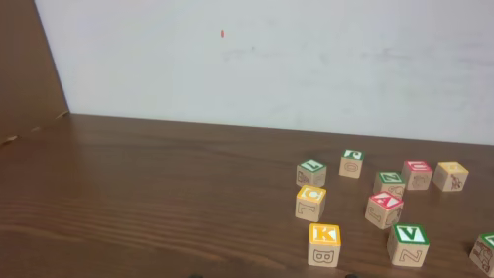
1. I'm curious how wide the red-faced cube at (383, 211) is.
40mm.
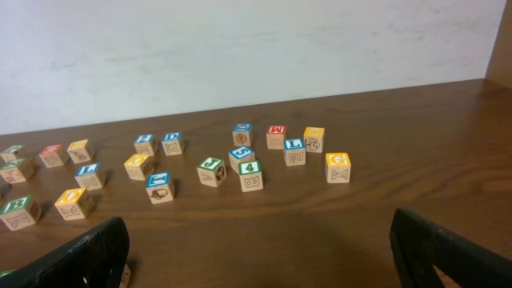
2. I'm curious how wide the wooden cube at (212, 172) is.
41mm.
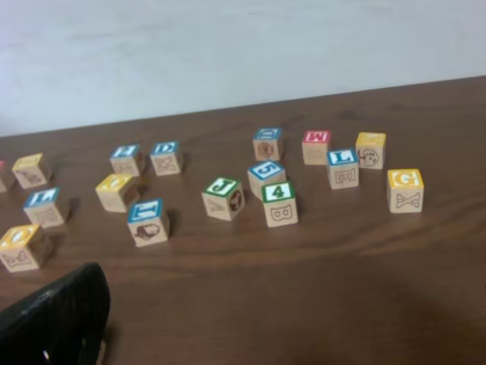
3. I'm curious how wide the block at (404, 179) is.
31mm.
